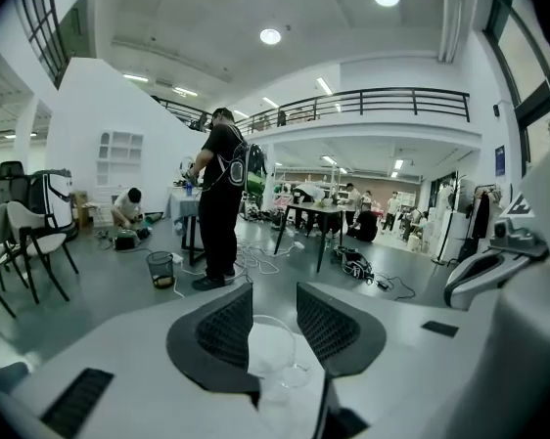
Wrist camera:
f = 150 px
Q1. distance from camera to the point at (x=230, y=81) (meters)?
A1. About 6.12 m from the camera.

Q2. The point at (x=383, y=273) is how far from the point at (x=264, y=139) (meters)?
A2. I get 6.07 m.

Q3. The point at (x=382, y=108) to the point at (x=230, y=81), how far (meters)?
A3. Around 7.79 m, point to point.

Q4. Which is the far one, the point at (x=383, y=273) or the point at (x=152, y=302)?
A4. The point at (x=383, y=273), it's more distant.

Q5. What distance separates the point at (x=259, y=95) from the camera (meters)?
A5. Estimated at 7.25 m.

